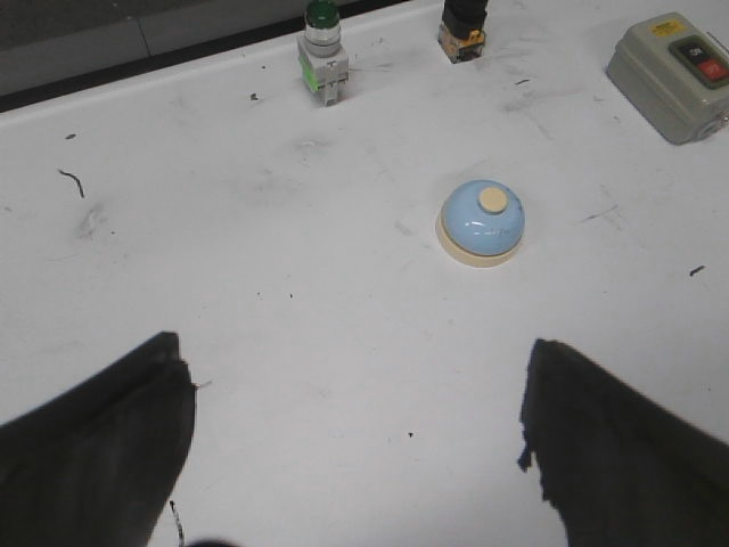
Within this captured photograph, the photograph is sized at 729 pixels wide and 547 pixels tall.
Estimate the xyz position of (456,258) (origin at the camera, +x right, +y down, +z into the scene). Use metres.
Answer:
(0.066, 0.007, 0.404)

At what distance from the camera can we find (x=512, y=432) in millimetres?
349

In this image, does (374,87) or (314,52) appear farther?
(374,87)

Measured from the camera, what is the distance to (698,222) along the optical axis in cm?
43.4

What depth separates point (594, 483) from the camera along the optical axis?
8.6cm

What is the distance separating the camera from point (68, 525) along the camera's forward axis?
0.235 ft

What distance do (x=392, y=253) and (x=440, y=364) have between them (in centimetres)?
8.7

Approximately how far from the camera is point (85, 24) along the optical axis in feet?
1.37

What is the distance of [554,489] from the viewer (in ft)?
0.32

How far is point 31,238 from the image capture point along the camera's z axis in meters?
0.39

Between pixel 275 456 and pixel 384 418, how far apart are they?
0.228 feet

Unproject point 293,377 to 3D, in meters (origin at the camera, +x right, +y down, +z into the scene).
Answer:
(-0.046, 0.083, 0.357)

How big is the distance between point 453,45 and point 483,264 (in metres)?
0.21

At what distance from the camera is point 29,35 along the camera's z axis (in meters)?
0.40

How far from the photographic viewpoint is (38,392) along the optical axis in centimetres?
34.4

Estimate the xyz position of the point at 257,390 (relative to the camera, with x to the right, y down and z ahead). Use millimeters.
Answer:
(-68, 89, 353)

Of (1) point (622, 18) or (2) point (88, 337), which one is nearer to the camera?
(2) point (88, 337)

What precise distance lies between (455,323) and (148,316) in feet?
0.67

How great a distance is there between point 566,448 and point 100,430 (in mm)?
72

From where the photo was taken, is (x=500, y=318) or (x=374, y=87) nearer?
(x=500, y=318)

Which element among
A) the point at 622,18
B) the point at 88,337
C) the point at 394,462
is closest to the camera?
the point at 394,462

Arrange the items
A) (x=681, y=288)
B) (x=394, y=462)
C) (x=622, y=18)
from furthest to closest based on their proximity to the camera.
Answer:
(x=622, y=18)
(x=681, y=288)
(x=394, y=462)

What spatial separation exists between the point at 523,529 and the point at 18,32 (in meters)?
0.47
